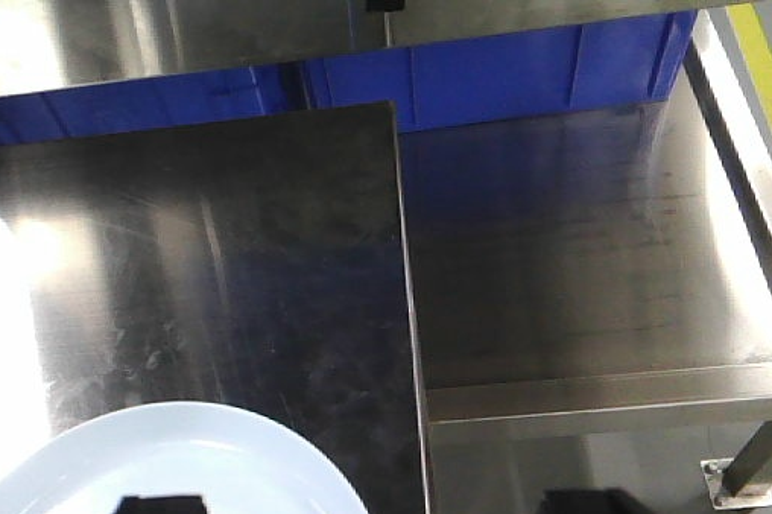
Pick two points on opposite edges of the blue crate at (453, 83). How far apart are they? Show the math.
Real size ≈ 45.7 cm
Edge pixels: (308, 102), (682, 54)
Size in pixels = √((682 - 308)² + (102 - 54)²) = 377 px
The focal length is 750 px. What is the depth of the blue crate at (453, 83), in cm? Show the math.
Depth = focal length × real size / size in pixels = 750 × 45.7 / 377 = 90.9 cm
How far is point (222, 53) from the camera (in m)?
0.390
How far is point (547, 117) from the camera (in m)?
1.017
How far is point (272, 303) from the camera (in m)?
0.369
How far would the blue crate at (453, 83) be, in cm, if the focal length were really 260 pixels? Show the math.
Depth = focal length × real size / size in pixels = 260 × 45.7 / 377 = 31.5 cm
